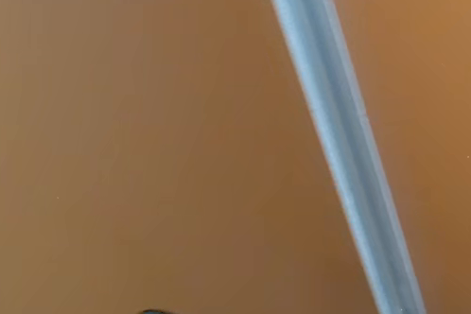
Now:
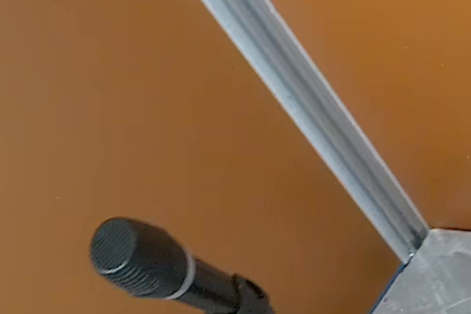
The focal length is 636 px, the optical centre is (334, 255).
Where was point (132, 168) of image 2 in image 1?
[187, 208]
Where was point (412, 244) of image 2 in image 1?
out of view
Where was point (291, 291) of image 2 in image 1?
out of view
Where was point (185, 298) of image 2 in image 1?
out of view
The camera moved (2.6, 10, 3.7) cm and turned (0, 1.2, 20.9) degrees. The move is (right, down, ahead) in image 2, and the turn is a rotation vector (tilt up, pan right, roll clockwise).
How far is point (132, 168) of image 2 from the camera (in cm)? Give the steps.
Same point in image 1: (187, 208)
Lens distortion: small, but non-square pixels can throw off triangulation
Depth by eye ≈ 66.4 cm
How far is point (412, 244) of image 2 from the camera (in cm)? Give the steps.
Same point in image 1: out of view, so can't triangulate
Depth by eye ≈ 85.4 cm
